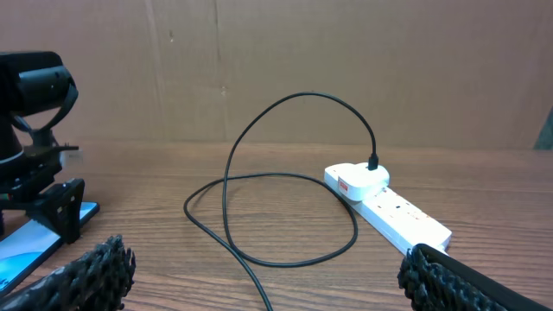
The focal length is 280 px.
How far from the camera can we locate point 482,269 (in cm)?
30.8

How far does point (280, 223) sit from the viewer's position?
38.8cm

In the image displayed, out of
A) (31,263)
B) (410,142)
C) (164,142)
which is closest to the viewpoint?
(31,263)

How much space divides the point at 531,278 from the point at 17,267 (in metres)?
0.565

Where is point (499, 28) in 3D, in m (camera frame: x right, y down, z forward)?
(0.403, -0.225, 0.496)

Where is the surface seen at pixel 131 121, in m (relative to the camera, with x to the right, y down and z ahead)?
(-0.335, -0.077, 0.657)

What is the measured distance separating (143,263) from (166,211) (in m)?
0.102

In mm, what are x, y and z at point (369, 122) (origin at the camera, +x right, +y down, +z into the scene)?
(203, -68, 597)

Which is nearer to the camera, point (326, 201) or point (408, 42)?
point (326, 201)

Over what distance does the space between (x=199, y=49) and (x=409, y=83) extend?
428 mm

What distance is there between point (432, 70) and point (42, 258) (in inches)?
26.82

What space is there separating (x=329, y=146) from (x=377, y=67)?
18.4 centimetres

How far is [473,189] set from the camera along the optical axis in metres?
0.451

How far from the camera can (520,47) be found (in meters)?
0.506

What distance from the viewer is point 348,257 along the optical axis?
330mm

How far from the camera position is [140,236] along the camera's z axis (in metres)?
0.368

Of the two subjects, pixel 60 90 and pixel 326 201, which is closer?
pixel 60 90

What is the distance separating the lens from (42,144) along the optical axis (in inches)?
14.16

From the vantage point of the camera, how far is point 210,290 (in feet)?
0.960

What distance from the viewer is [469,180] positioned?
47.6 cm

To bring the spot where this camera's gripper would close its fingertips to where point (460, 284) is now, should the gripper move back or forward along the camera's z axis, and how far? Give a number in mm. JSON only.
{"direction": "back", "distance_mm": 24}

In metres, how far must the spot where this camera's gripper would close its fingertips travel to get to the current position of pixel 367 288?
0.243

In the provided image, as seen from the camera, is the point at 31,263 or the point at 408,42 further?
the point at 408,42

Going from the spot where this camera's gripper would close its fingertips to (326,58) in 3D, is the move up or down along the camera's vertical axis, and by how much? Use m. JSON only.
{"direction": "up", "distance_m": 0.224}

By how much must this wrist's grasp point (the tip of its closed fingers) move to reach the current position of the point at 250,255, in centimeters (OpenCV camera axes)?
(-2.8, 8.6, 24.1)

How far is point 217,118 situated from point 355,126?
1.000 feet

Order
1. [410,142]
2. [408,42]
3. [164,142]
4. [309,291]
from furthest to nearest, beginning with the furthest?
1. [164,142]
2. [410,142]
3. [408,42]
4. [309,291]
